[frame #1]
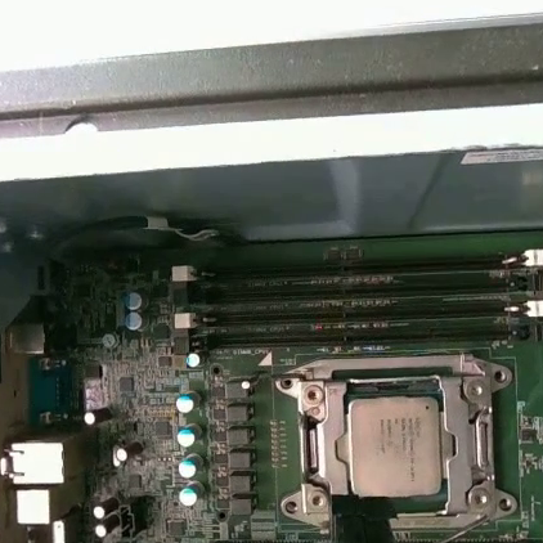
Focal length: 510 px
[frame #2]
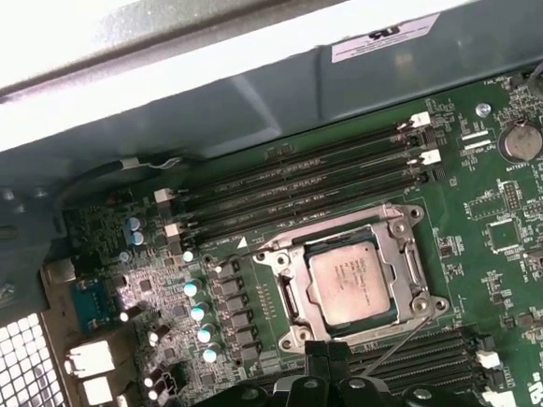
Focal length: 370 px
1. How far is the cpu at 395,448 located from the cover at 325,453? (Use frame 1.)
30 millimetres.
